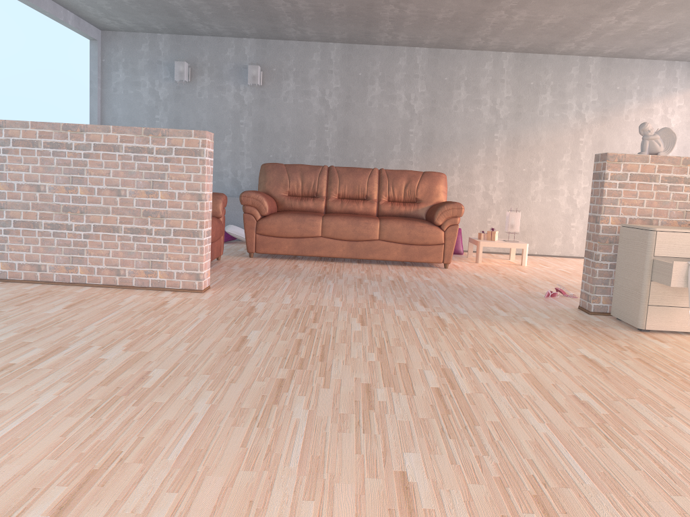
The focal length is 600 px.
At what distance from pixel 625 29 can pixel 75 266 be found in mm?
5598

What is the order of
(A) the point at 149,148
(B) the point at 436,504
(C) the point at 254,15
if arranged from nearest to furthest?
(B) the point at 436,504 < (A) the point at 149,148 < (C) the point at 254,15

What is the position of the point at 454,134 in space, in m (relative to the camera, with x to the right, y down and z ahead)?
(1.35, -1.53, 7.39)

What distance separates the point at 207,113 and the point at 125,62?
1.16 m

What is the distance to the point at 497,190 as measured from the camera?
7468 mm

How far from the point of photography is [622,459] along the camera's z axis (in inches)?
69.5

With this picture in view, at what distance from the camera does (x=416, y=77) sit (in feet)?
24.0

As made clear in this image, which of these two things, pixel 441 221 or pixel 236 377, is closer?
pixel 236 377

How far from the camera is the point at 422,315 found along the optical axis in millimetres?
3630

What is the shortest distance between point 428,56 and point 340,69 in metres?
1.08

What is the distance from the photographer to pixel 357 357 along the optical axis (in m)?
2.67

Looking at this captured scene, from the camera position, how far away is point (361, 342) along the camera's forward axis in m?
2.91

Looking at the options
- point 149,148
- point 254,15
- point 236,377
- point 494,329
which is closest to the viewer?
point 236,377

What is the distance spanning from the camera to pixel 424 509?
4.69 ft

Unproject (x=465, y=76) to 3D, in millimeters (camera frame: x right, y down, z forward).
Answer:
(1478, -2228, 7303)

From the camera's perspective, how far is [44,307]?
328cm

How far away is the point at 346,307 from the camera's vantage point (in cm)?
375

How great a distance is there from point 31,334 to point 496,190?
5906 millimetres

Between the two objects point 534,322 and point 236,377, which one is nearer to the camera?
point 236,377

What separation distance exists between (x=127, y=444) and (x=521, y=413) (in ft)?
4.25

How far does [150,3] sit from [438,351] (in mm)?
5015

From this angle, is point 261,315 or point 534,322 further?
point 534,322

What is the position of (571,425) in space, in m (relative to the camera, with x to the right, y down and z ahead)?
(0.76, 0.56, 2.01)
